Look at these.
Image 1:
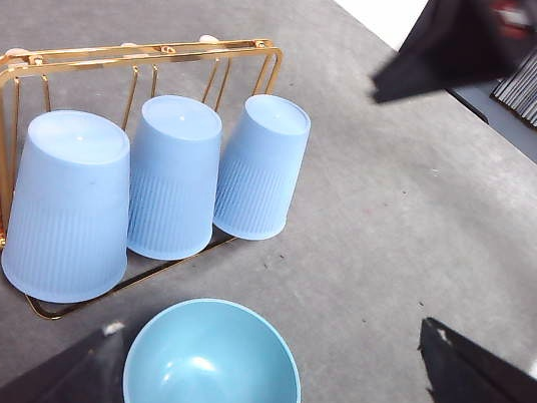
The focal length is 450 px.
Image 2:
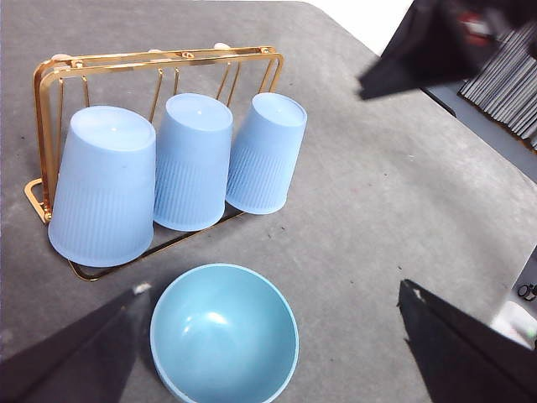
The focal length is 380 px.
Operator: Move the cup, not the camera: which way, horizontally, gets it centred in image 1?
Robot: right
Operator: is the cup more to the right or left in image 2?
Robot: left
